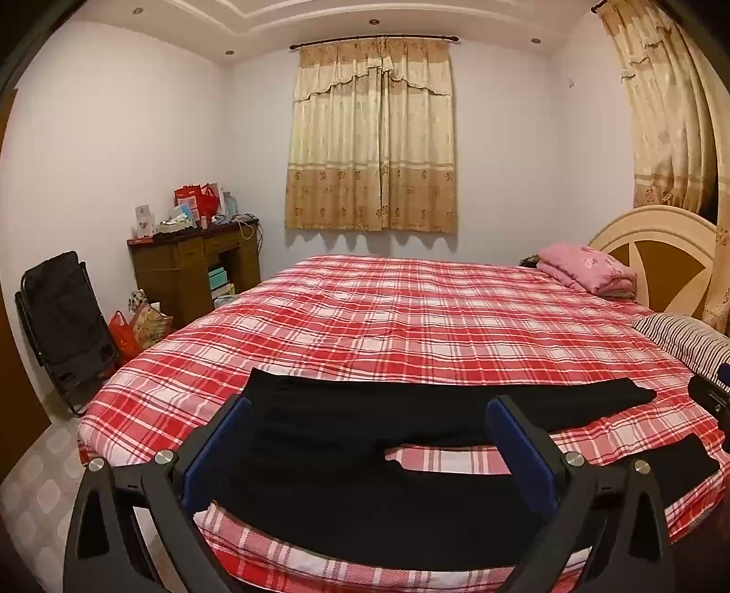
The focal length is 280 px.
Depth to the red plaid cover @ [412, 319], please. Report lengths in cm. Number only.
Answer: 82
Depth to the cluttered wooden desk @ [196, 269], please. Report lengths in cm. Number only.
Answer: 182
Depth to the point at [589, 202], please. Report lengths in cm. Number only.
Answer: 154
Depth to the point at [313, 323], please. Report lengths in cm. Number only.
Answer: 78
